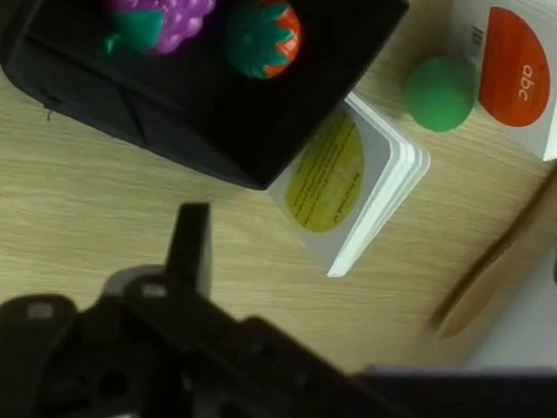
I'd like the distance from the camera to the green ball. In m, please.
0.441 meters

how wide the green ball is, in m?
0.047 meters

